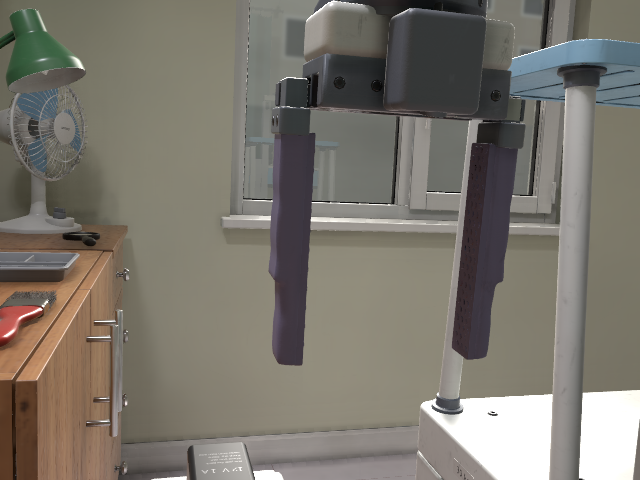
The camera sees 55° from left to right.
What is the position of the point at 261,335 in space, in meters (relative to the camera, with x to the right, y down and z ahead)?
(-0.192, 0.314, 2.011)

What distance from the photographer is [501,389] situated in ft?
7.41

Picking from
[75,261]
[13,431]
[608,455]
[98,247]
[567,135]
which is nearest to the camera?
[13,431]

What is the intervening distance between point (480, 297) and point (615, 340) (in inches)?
92.93

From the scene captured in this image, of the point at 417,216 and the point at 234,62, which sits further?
the point at 417,216

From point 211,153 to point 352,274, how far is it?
611 millimetres

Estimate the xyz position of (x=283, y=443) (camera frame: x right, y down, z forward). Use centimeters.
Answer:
(-12.3, 68.6, 206.2)

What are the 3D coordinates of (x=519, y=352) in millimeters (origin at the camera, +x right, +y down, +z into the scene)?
(736, 415, 2258)

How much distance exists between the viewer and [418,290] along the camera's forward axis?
2128 millimetres

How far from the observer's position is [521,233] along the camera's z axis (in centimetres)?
213.1

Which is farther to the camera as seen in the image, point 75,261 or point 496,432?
point 75,261

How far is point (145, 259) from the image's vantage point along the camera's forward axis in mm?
1891

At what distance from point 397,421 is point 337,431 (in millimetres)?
224

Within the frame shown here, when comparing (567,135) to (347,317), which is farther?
(347,317)

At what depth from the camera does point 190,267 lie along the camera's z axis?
75.89 inches

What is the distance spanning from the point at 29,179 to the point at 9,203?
3.54 inches

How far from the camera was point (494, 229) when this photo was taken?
275mm

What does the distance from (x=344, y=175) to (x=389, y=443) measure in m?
2.02

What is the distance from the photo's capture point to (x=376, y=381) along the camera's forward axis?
213.2 centimetres

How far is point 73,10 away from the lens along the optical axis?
1756 mm

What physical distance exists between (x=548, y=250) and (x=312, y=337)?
3.034ft

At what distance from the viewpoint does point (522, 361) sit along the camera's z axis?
2.27m

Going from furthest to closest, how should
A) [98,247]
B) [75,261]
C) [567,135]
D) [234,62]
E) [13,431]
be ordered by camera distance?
1. [234,62]
2. [98,247]
3. [75,261]
4. [567,135]
5. [13,431]
